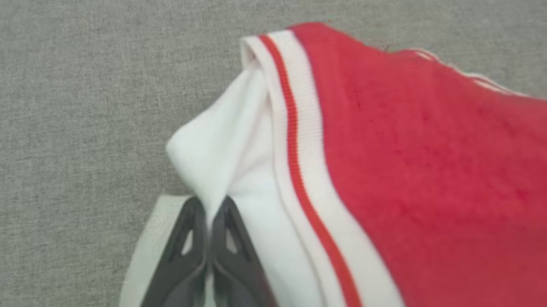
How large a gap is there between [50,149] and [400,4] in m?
0.174

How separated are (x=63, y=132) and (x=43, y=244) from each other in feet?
0.159

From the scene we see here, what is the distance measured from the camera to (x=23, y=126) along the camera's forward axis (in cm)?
14.2

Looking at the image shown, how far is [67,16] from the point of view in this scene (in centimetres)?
17.1

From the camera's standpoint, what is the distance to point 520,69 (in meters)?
0.184

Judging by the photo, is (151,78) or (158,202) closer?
(158,202)

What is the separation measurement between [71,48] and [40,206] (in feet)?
0.257

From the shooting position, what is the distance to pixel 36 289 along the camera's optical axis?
116mm

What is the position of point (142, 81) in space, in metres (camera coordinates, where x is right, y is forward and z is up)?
(-0.058, 0.158, 0.032)

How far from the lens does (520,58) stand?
7.35 inches

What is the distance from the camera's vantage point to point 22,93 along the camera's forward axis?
149 mm

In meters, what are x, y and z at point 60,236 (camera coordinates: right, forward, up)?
(-0.080, 0.125, -0.031)

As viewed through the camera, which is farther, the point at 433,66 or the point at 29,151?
the point at 433,66

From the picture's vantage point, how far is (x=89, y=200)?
0.132 m

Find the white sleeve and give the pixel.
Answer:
[235,149]

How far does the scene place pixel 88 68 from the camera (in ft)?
0.517

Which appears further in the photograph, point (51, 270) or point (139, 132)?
point (139, 132)

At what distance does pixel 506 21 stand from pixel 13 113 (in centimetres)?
23.0
